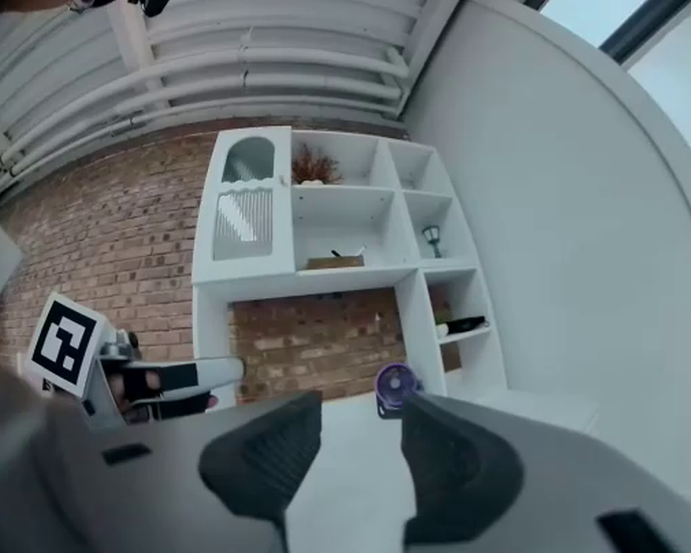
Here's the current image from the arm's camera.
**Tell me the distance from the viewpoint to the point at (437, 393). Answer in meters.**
Approximately 0.580 meters.

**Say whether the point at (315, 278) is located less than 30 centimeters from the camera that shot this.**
no

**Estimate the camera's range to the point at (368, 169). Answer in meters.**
Around 1.017 meters.

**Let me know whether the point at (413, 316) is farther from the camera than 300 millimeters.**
yes

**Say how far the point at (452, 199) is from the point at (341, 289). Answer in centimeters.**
About 63.1 centimeters.

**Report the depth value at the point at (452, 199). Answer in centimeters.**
About 82.6 centimeters from the camera.

